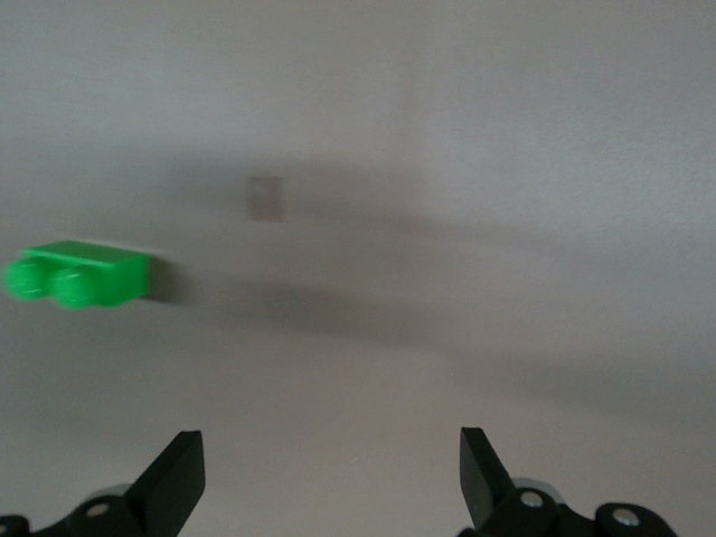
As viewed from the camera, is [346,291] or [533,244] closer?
[533,244]

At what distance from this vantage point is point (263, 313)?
31.3cm

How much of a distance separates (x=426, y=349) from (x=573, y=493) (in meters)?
0.154

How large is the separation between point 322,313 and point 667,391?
23.6cm

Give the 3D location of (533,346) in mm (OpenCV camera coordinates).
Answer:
(115, 49, 291)

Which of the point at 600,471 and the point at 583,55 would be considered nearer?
the point at 583,55

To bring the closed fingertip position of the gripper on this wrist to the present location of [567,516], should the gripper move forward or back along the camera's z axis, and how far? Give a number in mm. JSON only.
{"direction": "back", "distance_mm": 61}

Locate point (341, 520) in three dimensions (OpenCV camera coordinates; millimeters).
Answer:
(-16, 201, 349)

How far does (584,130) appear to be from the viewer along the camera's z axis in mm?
253

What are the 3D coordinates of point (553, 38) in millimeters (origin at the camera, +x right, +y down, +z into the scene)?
(108, -133, 243)

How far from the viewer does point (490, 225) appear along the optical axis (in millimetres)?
275

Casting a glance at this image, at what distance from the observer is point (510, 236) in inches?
10.83

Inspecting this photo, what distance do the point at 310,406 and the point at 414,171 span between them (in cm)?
18.7

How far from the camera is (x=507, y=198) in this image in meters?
0.269

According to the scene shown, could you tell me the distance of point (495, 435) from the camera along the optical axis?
311 millimetres

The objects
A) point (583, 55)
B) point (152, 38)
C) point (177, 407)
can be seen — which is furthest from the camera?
point (177, 407)

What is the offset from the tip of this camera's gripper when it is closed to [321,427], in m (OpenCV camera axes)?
(-0.020, 0.056, 0.166)

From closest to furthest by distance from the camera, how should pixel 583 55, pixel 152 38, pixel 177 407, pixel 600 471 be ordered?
pixel 583 55
pixel 152 38
pixel 600 471
pixel 177 407

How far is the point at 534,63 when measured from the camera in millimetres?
248

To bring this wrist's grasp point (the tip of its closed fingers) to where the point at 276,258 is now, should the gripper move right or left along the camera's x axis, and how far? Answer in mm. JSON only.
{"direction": "left", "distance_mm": 48}

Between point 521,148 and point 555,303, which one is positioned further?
point 555,303

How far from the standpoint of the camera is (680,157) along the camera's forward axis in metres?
0.249

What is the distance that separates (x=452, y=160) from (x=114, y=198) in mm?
237

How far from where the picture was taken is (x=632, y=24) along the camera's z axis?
0.775 ft

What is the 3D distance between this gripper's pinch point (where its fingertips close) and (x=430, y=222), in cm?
15.9

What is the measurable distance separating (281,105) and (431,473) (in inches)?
11.12

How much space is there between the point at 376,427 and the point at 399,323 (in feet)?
0.279
